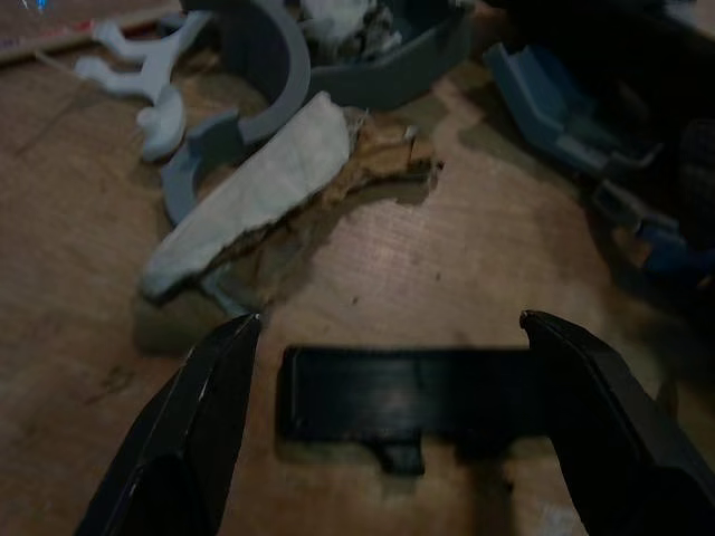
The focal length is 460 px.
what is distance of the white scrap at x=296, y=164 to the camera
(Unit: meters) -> Looks like 0.138m.
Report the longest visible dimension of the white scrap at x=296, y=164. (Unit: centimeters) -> Somewhere around 8.1cm.
